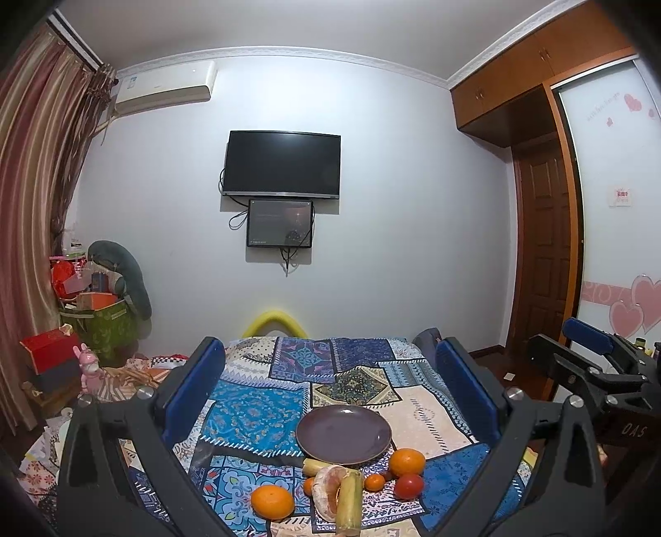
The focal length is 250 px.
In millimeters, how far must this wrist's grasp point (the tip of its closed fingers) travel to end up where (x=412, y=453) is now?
379

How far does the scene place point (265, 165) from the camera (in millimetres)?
1436

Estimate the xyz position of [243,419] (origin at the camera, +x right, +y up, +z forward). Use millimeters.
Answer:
(-190, -331, 455)

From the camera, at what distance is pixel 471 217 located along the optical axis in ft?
6.015

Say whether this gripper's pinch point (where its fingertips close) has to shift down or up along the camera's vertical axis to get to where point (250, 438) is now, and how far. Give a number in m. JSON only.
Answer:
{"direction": "down", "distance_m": 0.314}

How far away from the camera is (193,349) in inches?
57.93

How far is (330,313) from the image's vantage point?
165.4 cm

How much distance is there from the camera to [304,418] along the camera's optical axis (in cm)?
47.9

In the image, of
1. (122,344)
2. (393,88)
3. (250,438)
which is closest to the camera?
(250,438)

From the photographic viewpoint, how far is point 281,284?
5.178ft

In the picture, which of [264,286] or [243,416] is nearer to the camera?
[243,416]

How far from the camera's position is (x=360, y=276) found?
1.674 meters

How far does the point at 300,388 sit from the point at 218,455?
33.1 cm

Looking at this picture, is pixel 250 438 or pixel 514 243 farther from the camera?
pixel 514 243

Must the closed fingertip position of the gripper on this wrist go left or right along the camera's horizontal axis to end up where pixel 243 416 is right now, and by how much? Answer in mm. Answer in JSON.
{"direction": "left", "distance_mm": 193}

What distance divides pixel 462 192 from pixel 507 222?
0.625 m

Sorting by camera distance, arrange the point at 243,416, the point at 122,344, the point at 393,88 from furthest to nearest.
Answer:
1. the point at 393,88
2. the point at 122,344
3. the point at 243,416

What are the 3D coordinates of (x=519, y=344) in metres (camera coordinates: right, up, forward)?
(1.720, -0.714, 1.780)

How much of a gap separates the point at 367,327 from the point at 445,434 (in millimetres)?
1286

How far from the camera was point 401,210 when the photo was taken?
1.700 meters

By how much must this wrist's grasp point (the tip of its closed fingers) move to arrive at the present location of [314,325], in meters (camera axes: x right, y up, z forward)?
(-0.112, -0.355, 1.507)

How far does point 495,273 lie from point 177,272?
8.235ft

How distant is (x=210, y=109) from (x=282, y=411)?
1.834 metres

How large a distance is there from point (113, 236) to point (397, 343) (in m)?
1.883

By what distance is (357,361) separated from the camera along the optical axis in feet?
2.597

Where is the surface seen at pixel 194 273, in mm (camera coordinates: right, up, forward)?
(-871, -44, 1453)

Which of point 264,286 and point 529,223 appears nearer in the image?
point 264,286
